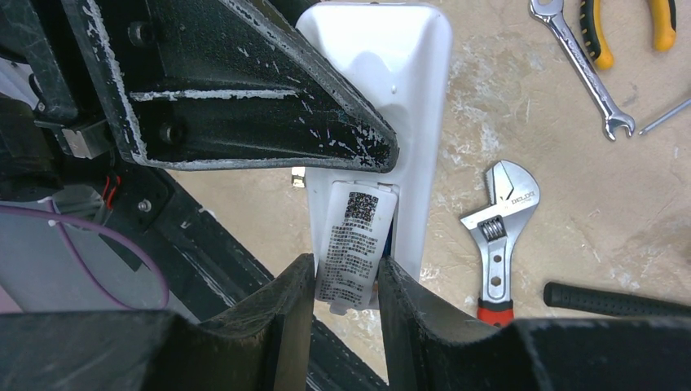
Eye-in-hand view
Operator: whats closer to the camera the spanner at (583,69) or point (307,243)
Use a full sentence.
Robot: Comparing the spanner at (583,69) with point (307,243), the nearer to the camera is the spanner at (583,69).
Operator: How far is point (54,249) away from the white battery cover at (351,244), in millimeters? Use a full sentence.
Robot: The actual distance between point (54,249) and the white battery cover at (351,244) is close to 489 mm.
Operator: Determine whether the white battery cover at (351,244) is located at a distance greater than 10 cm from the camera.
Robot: yep
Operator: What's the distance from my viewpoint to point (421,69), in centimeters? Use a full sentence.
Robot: The camera sees point (421,69) at a depth of 10.4 cm.
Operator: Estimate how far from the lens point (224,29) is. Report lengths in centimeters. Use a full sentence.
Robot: The z-distance from the camera to point (224,29) is 9.7 cm.
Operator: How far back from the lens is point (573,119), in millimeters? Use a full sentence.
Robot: Seen from the camera, point (573,119) lies at a depth of 287 mm.
